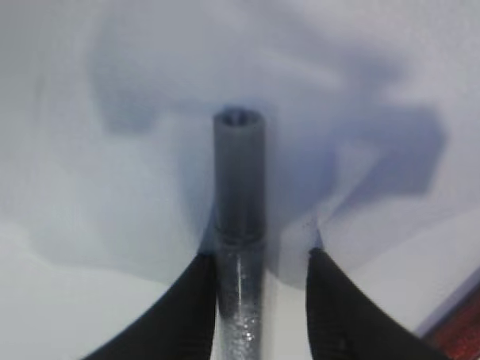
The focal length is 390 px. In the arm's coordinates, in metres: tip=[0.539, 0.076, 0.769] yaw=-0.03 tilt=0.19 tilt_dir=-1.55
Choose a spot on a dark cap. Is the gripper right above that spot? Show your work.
Dark cap: at (238, 170)
Spot straight below the gripper: (261, 280)
Error right in the image ≈ -0.007 m
Error up in the image ≈ 0.039 m
Image right, in the arm's axes = (cos(yaw), sin(yaw)) = (cos(-0.03), sin(-0.03)) = (1.000, -0.030)
Image up, in the arm's axes = (-sin(yaw), cos(yaw)) = (0.030, 1.000)
Move = error right * image right + error up * image up = -0.007 * (1.000, -0.030) + 0.039 * (0.030, 1.000) = (-0.006, 0.039) m
Goal = tip + move = (0.539, 0.076) + (-0.006, 0.039) = (0.533, 0.115) m
Distance to move = sqrt((-0.006)^2 + 0.039^2) = 0.039 m
Lined up (within 0.02 m)? 0.039 >= 0.02, so no
